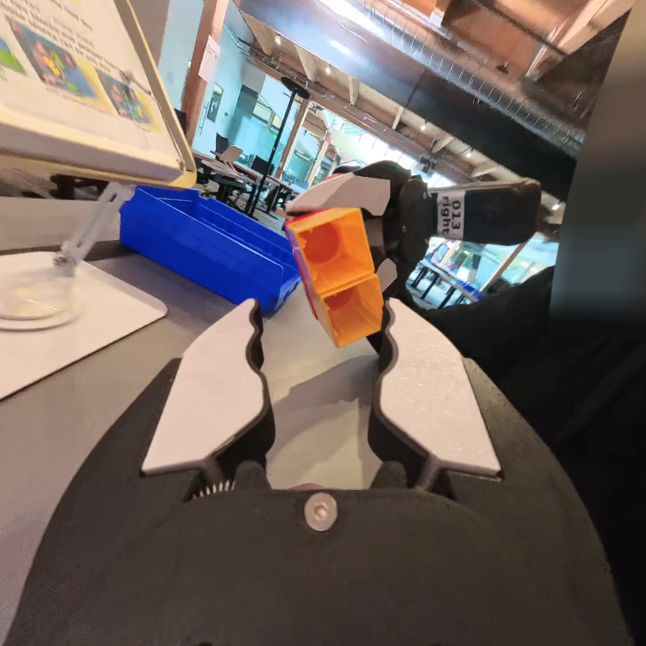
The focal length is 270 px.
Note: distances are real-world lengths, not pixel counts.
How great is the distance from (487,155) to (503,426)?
15.749 ft

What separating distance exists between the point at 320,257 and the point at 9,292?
317 mm

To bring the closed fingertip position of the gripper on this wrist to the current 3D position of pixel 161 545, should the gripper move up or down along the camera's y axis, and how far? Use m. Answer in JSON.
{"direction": "down", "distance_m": 0.047}

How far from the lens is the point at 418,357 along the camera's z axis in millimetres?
90

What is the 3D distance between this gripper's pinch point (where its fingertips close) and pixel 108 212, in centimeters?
29.3

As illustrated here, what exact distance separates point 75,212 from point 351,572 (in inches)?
25.63

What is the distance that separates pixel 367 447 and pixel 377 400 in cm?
28.3

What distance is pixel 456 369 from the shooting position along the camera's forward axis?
3.35 inches

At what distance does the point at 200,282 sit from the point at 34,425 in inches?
11.86

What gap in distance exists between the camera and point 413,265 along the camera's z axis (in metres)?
0.254

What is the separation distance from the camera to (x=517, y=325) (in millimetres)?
378

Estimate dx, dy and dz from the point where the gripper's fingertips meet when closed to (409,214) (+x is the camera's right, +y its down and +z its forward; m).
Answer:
(0.074, -0.082, 0.089)

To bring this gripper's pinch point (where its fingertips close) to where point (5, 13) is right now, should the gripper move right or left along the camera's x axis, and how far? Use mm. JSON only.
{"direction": "left", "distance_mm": 202}

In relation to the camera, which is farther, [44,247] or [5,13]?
[44,247]

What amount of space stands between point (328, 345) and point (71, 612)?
464mm

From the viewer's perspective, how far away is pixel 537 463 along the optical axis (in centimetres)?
6.0

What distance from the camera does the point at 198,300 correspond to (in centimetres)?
42.1

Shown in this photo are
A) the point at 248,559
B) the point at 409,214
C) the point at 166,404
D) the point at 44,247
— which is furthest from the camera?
the point at 44,247

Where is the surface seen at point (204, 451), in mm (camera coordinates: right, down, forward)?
(-27, 30, 62)

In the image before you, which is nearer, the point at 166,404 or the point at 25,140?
the point at 166,404

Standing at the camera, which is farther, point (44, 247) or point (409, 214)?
point (44, 247)

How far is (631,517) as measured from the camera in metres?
0.210

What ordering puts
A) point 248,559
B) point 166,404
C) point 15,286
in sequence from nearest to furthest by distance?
1. point 248,559
2. point 166,404
3. point 15,286

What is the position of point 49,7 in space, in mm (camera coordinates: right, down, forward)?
(-206, -238, 204)

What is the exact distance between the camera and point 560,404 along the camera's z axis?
28.7cm

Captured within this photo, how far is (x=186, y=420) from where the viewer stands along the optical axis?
0.069m

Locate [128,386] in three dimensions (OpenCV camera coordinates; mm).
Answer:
(-177, 58, 246)
